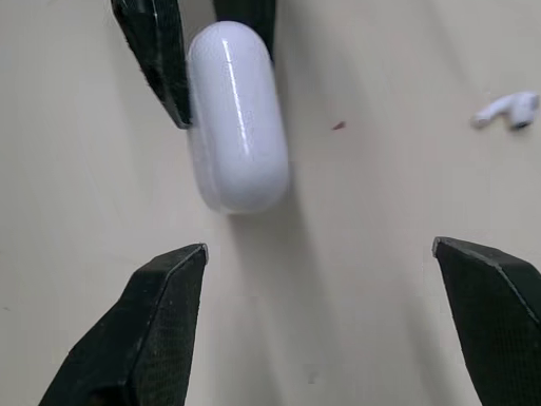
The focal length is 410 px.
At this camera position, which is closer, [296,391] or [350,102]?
[296,391]

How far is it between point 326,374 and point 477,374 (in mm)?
94

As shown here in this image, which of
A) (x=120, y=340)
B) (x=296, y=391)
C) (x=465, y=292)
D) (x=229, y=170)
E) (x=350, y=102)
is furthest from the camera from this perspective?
(x=350, y=102)

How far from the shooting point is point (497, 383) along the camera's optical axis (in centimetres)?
7.0

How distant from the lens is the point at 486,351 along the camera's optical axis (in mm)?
74

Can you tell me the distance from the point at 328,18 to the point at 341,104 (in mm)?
53

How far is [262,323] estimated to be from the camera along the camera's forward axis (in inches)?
6.64

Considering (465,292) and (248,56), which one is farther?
(248,56)

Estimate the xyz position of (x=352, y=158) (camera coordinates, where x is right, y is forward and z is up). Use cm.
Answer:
(3.9, 19.4, 2.1)

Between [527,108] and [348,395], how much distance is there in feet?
0.556

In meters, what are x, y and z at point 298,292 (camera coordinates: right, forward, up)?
(0.012, 0.173, -0.038)

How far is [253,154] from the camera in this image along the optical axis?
109mm

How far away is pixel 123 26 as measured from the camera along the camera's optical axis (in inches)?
4.88

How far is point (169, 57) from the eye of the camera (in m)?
0.122

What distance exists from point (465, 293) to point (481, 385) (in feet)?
0.059

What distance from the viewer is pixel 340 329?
16.8 centimetres

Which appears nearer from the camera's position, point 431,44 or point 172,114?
point 172,114

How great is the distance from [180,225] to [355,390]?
9.9 centimetres

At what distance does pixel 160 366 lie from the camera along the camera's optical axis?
0.067 metres

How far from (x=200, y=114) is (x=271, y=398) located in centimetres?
11.1

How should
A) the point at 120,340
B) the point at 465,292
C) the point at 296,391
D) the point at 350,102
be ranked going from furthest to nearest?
the point at 350,102, the point at 296,391, the point at 465,292, the point at 120,340

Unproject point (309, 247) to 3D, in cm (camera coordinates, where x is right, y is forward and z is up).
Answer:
(1.7, 17.9, -1.9)

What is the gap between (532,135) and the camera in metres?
0.202
